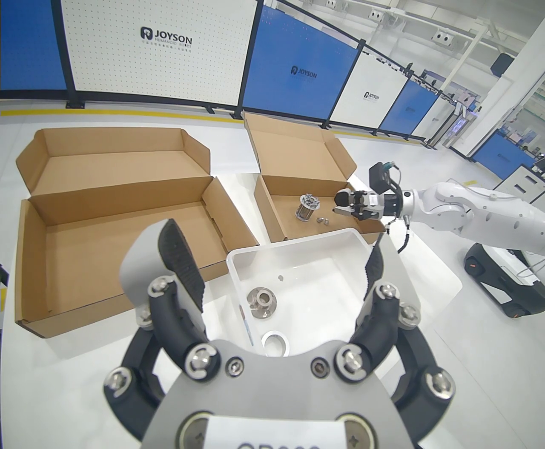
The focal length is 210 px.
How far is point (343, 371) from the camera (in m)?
0.056
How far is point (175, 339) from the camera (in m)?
0.071
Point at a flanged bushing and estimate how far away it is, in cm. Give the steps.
Location: (262, 300)
Opposite edges: (257, 287), (267, 318)
Size in the image = √((267 − 257)² + (318 − 287)²) = 33 px
True size ≈ 5.8 cm
Depth = focal length × true size ÷ size in the image = 210 × 5.8 ÷ 33 = 36.9 cm
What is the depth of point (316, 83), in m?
2.205
